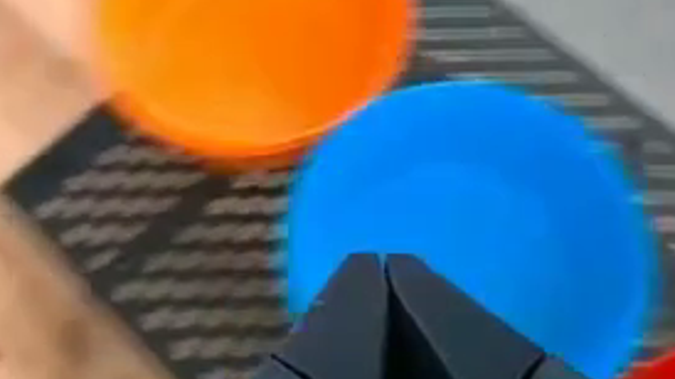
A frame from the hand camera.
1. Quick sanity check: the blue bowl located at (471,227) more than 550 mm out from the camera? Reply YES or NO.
NO.
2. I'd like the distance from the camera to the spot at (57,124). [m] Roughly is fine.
Approximately 0.48 m.
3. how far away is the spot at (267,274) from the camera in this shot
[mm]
Approximately 309 mm.
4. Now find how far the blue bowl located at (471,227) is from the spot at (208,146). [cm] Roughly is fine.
Approximately 10 cm.
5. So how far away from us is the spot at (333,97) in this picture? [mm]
Approximately 317 mm.
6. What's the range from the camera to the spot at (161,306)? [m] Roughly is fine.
Approximately 0.30 m.
